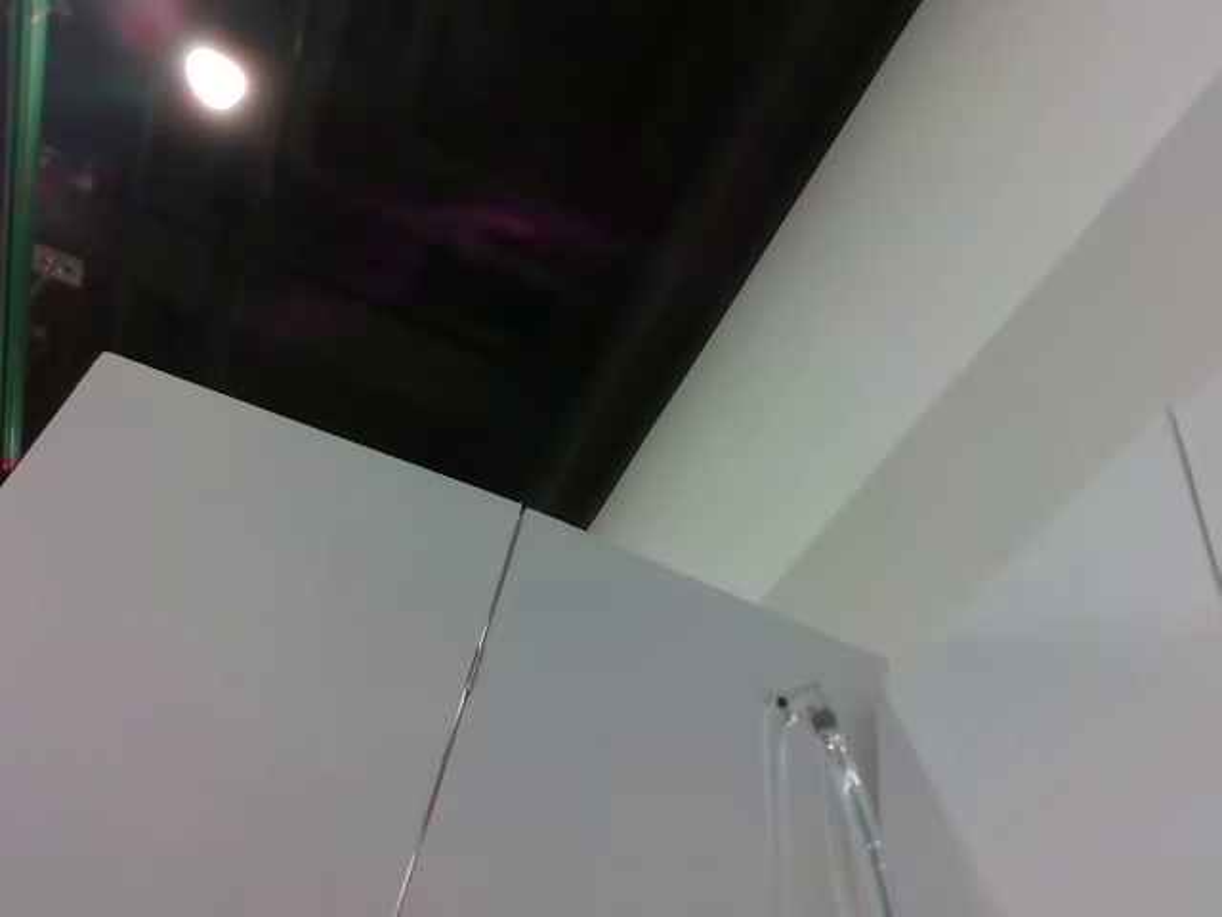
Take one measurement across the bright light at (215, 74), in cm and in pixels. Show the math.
Real size ≈ 13.9 cm
Opposite edges: (196, 94), (231, 59)
Apparent size = √((231 − 196)² + (94 − 59)²) = 49 px
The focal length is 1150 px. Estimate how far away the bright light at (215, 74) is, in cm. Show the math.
Depth = focal length × real size ÷ apparent size = 1150 × 13.9 ÷ 49 = 326.2 cm
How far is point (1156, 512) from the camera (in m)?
0.775
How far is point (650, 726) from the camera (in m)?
0.991
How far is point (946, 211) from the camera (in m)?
1.780
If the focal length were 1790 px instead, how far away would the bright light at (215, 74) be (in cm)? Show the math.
Depth = focal length × real size ÷ apparent size = 1790 × 13.9 ÷ 49 = 507.8 cm
